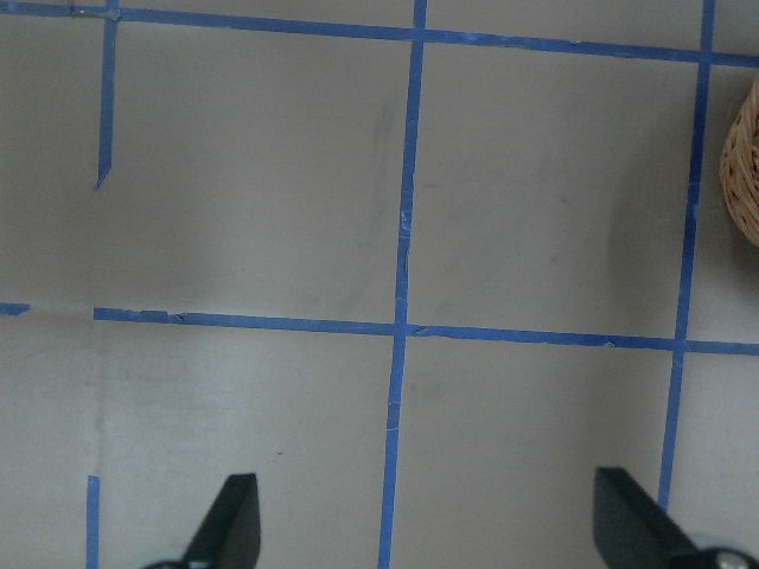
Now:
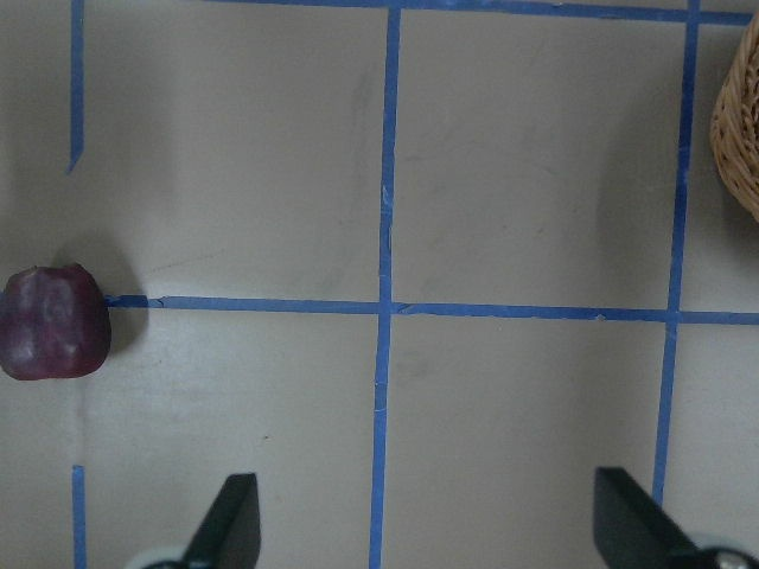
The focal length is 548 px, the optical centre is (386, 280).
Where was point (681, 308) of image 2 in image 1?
[688, 338]
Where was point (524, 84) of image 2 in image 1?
[541, 117]
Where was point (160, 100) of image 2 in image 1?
[188, 122]
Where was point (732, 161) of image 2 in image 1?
[741, 199]
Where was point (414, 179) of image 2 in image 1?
[432, 206]
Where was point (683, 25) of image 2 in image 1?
[695, 65]
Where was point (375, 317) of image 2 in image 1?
[390, 338]
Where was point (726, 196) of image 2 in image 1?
[733, 230]
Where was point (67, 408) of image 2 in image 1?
[85, 419]
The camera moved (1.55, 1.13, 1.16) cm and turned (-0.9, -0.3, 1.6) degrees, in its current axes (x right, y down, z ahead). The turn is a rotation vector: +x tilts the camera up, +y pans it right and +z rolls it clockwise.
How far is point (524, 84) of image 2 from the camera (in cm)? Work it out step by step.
Same point in image 1: (541, 117)
Lens distortion: small
With the camera's turn undone = (541, 117) rotated by (0.9, 0.3, -1.6) degrees = (540, 103)
Disparity in y = 103 - 84 = 19 px
Pixels from centre = 103 - 280 = -177 px
Depth = (focal length * move down - pixels from centre * move ahead) / disparity = (548 * 1.13 - (-177) * 1.16) / 19 = (619.24 - (-205.32)) / 19 = 824.56 / 19 = 43.4 cm
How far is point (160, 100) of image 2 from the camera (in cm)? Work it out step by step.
Same point in image 1: (188, 122)
Lens distortion: small
With the camera's turn undone = (188, 122) rotated by (0.9, 0.3, -1.6) degrees = (186, 119)
Disparity in x = 186 - 160 = 26 px
Pixels from centre = 186 - 386 = -200 px
Depth = (focal length * move right - pixels from centre * move ahead) / disparity = (548 * 1.55 - (-200) * 1.16) / 26 = (849.4 - (-232)) / 26 = 1081.4 / 26 = 41.6 cm
